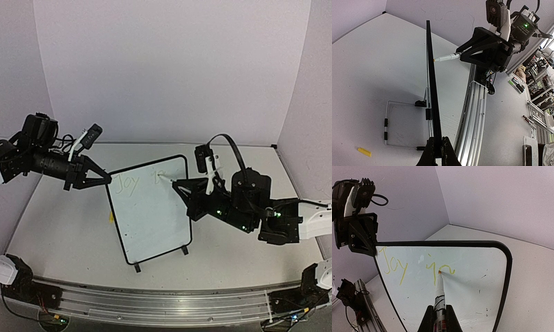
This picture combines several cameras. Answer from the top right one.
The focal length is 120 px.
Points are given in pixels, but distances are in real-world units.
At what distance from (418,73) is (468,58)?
329 mm

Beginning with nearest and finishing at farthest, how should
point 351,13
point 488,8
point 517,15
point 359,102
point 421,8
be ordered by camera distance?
point 488,8 < point 517,15 < point 359,102 < point 351,13 < point 421,8

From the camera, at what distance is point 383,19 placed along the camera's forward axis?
2.156 ft

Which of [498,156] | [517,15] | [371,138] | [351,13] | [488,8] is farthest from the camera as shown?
[351,13]

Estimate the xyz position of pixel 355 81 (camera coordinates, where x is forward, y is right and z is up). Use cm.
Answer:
(36.2, -31.6, -0.4)

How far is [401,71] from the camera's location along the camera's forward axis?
18.58 inches

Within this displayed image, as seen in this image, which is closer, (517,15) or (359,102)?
(517,15)

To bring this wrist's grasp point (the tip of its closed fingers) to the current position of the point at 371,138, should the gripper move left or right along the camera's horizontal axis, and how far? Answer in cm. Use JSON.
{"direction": "left", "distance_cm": 20.6}

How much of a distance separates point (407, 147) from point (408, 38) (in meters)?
0.544

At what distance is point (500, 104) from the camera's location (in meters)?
0.576

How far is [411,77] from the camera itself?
47.4 cm

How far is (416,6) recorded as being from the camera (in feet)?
2.229

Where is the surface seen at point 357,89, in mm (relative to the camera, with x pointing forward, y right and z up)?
(350, -296, -32)

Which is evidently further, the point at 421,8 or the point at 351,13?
the point at 421,8

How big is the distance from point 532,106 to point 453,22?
0.825 metres

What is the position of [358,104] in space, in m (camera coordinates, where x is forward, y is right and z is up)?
(0.325, -0.272, -0.080)

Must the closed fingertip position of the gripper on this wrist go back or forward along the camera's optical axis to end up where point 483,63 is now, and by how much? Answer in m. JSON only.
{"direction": "forward", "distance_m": 0.129}

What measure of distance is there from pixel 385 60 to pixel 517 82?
2.965 ft

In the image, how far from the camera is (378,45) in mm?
506

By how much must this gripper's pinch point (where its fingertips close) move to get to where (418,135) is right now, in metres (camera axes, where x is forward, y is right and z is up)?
(0.255, -0.071, -0.126)

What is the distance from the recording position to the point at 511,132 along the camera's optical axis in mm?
489

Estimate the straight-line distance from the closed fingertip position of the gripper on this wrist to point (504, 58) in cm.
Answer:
19.8

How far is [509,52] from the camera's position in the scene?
19.8 centimetres

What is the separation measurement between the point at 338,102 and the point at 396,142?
24.2 cm

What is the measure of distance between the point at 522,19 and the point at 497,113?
460mm

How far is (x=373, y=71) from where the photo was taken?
0.418 m

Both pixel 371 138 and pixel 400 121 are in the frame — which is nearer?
pixel 371 138
